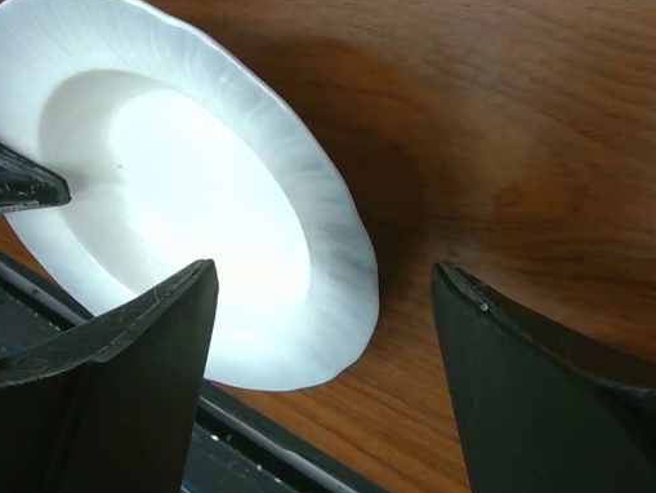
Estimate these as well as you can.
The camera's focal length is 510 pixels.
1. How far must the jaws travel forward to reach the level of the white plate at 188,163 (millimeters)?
67 mm
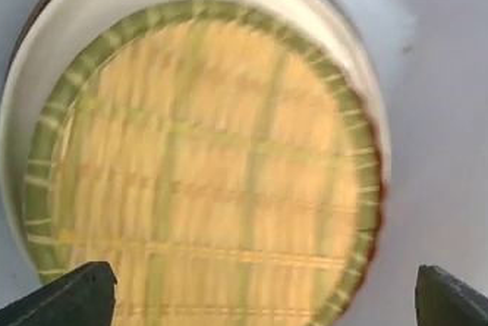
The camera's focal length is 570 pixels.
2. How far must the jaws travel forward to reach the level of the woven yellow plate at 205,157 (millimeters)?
109 mm
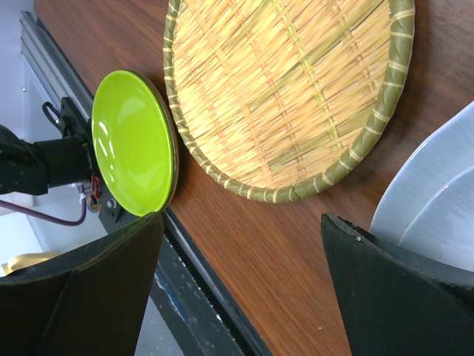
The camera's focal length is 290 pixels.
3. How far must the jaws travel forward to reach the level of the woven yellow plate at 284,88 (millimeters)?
80 mm
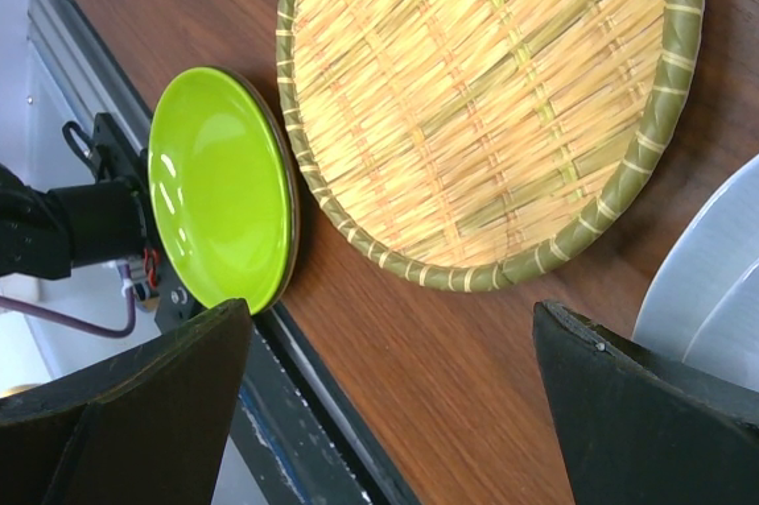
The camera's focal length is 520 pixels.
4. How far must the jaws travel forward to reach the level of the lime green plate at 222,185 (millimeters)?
160 mm
